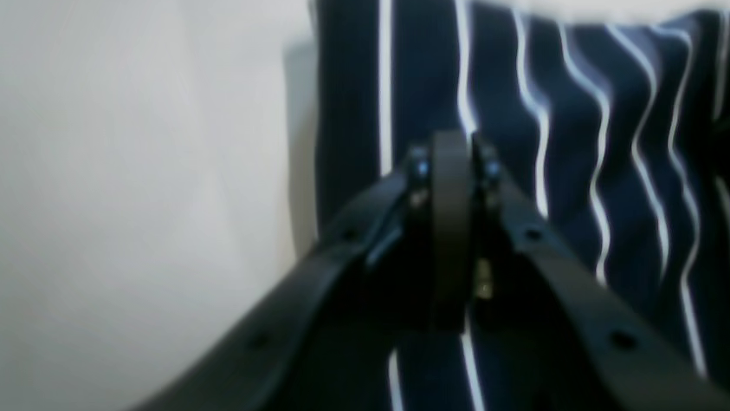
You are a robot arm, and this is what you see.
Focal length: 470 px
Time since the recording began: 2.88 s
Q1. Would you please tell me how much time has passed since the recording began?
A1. 2.88 s

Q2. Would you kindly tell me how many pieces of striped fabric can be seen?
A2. There is one piece of striped fabric.

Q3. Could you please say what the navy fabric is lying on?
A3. A pale, plain surface.

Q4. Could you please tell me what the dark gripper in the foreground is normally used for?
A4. It is normally used for grasping and holding objects.

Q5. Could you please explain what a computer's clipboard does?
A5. It temporarily stores copied or cut data so that it can be pasted elsewhere.

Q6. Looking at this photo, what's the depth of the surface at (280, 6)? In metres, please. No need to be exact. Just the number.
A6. 0.17

